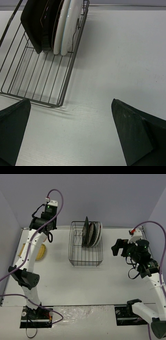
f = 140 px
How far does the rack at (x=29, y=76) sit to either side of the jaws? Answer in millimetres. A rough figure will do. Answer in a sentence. The sideways correction needed to align the end effector with the rack at (x=29, y=76) is 150 mm to the left.
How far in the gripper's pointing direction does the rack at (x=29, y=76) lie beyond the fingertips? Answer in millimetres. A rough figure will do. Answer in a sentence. Along the tool axis, the rack at (x=29, y=76) sits beyond the tool tip by 265 mm.
